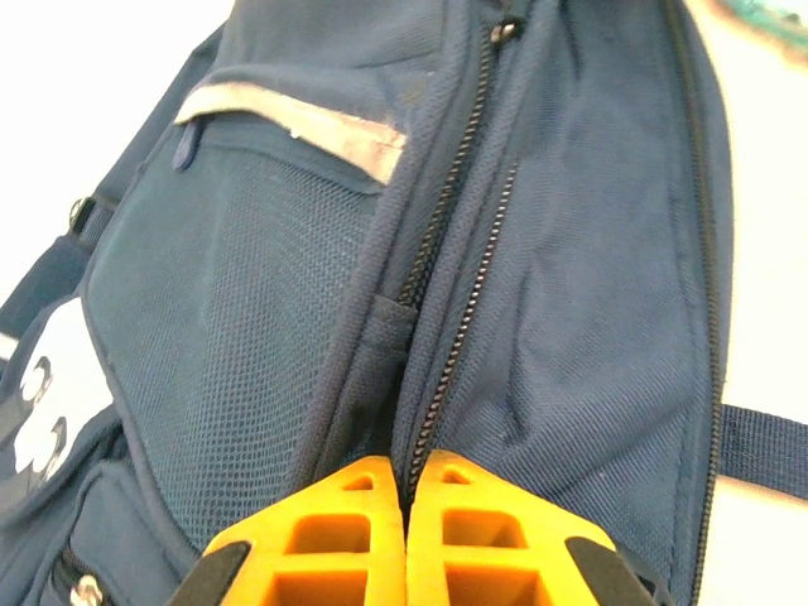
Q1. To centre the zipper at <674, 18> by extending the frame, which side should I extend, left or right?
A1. right

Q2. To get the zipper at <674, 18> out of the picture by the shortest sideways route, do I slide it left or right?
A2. right

